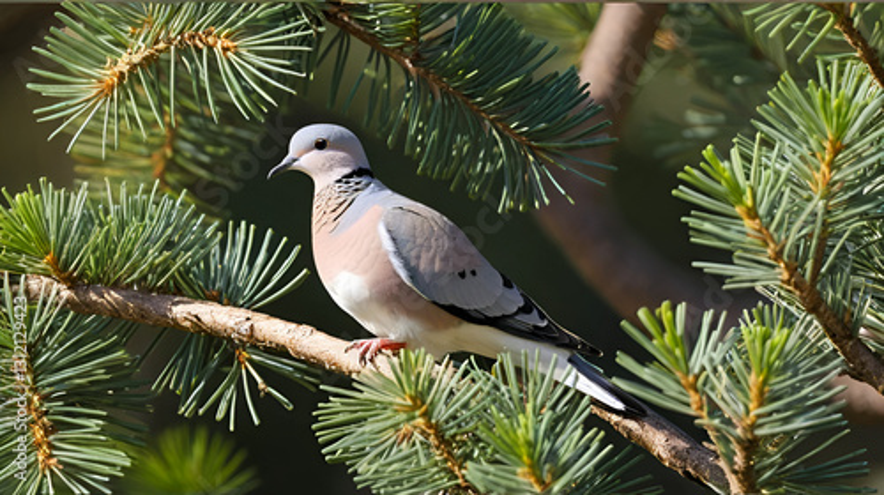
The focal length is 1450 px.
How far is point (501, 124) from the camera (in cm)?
90.1
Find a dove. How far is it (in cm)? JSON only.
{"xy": [423, 273], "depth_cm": 94.4}
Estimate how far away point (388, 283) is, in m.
0.930
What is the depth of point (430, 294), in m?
0.938
